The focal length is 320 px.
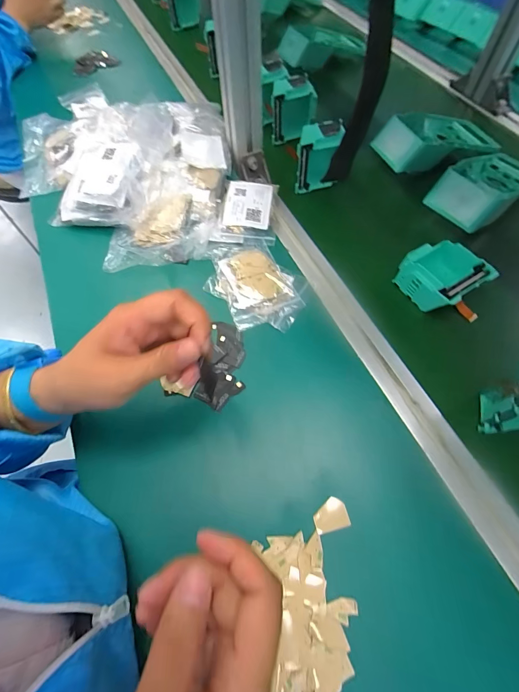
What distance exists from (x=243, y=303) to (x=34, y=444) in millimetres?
232

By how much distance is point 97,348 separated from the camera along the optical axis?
0.714 feet

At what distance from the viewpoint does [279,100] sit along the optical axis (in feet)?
1.579

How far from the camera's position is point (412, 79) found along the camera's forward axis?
62.7cm

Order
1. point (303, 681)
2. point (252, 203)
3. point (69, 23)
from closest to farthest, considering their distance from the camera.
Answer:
1. point (303, 681)
2. point (252, 203)
3. point (69, 23)

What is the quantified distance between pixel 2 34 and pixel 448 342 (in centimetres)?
100.0

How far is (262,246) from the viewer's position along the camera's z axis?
412mm

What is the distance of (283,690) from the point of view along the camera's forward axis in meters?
0.228

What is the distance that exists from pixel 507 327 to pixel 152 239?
17.41 inches

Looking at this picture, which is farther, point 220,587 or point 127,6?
point 127,6

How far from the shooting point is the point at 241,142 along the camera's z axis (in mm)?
455

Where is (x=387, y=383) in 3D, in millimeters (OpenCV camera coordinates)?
(132, 39, 334)

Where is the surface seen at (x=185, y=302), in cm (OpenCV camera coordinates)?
(-4.9, -2.9, 21.5)

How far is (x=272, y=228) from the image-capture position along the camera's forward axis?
431mm

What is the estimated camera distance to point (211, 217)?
43.4 cm

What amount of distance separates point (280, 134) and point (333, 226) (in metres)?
0.206

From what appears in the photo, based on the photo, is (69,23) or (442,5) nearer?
(442,5)

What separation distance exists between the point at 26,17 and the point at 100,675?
1081mm

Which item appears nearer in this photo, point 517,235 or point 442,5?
point 517,235

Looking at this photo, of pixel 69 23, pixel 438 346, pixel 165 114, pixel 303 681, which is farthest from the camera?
pixel 69 23

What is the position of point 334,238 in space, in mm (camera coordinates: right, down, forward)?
(107, -154, 461)

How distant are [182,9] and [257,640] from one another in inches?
42.94

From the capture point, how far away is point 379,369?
341 mm
